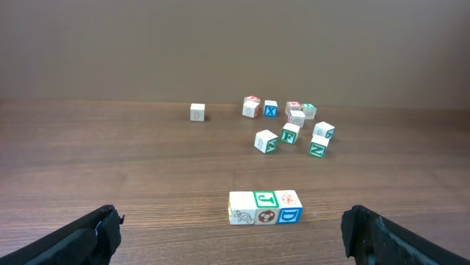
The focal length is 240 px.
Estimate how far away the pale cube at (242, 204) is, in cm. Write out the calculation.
Physical span ≈ 4.1 cm
Edges: (242, 191), (242, 224)
Apparent span = 224 - 191 = 33 px
Depth = focal length × physical span / apparent span = 240 × 4.1 / 33 = 29.8 cm
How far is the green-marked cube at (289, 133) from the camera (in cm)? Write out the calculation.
Physical span ≈ 3.9 cm
Edges: (287, 142), (292, 123)
Apparent span = √((292 - 287)² + (142 - 123)²) = 20 px
Depth = focal length × physical span / apparent span = 240 × 3.9 / 20 = 46.8 cm
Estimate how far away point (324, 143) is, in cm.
44.6
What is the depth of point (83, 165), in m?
0.377
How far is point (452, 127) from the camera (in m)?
0.638
